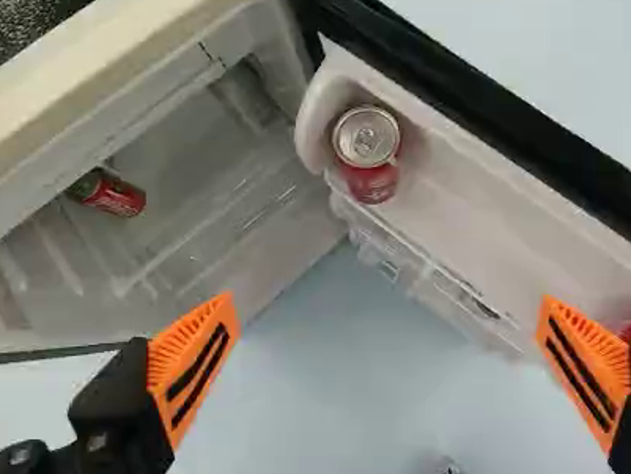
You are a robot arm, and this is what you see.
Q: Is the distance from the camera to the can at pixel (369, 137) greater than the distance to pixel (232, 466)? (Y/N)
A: N.
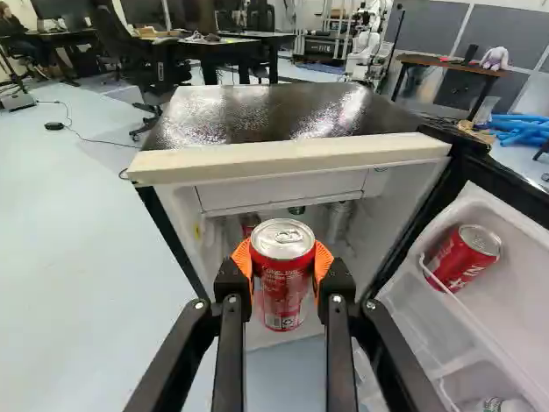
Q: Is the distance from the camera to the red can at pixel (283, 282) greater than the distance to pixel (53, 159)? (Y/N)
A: N.
